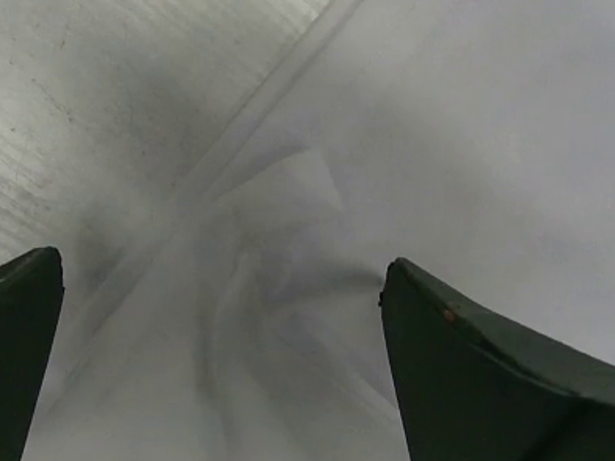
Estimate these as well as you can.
[request] What's the depth of the spot at (43,185) in this frame?
[reply] 15.3 cm, roughly.
[request] Is the spot at (38,170) less than 7 cm out from the lens? Write 1 for yes and 0 for no.
[reply] 0
[request] Does the gap between the lens and the spot at (391,190) exceed 30 cm? Write 1 for yes and 0 for no.
[reply] 0
